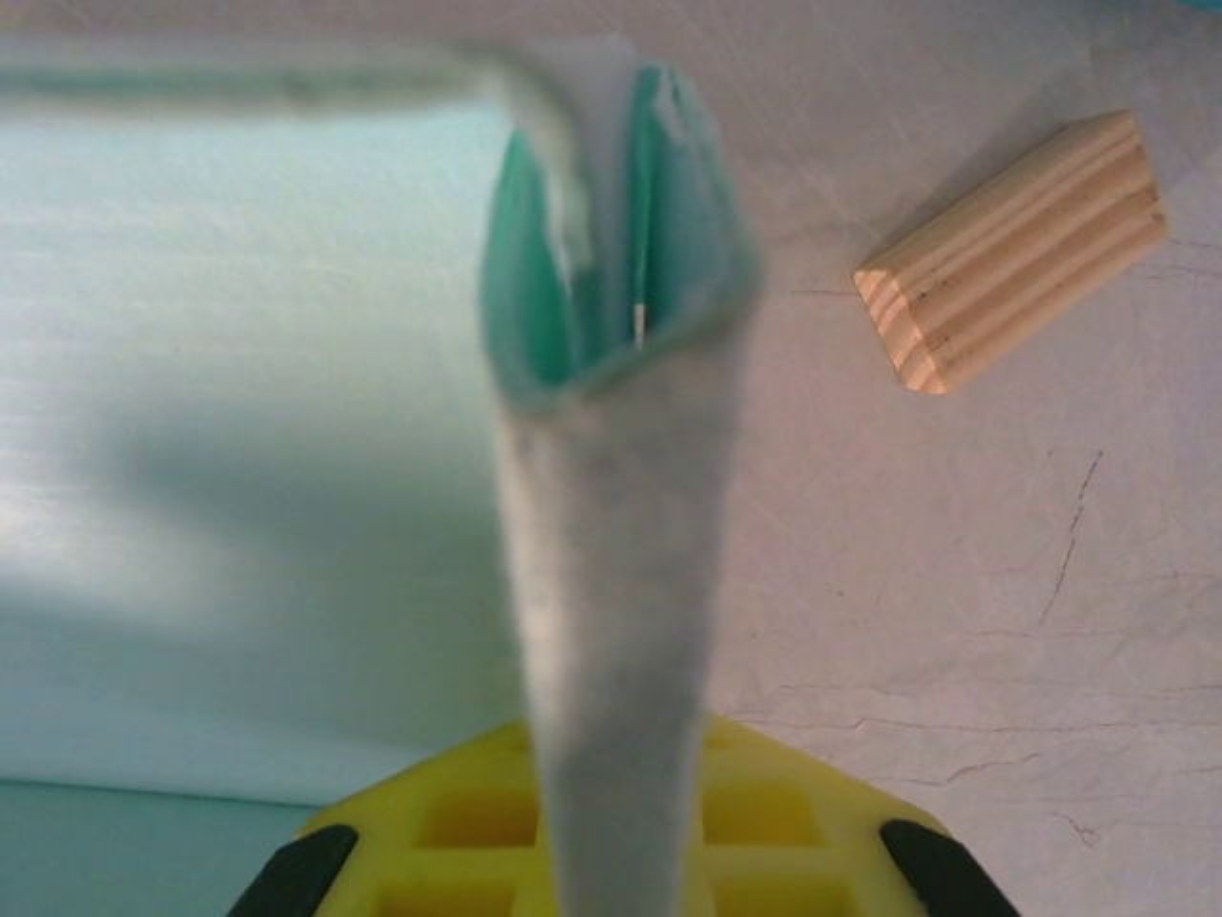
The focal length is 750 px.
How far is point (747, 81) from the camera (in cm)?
14.3
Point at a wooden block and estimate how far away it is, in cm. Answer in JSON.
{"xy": [1072, 214], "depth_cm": 14.8}
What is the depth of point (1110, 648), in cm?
19.6
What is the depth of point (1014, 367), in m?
0.170
